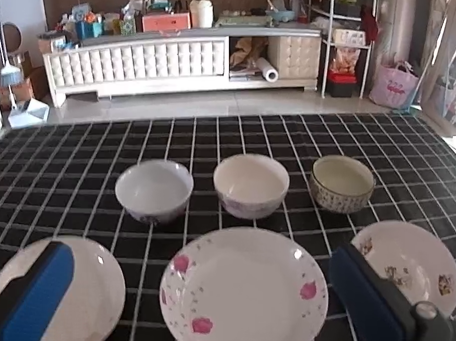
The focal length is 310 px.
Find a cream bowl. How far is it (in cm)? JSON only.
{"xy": [251, 185], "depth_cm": 46.2}
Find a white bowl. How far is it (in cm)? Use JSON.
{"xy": [154, 192], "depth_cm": 45.5}
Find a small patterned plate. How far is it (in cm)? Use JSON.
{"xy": [409, 267], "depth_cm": 32.4}
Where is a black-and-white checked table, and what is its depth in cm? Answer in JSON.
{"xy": [80, 167], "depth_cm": 55.5}
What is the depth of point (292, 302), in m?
0.31
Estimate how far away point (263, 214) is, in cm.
40.8
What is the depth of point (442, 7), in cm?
132.1
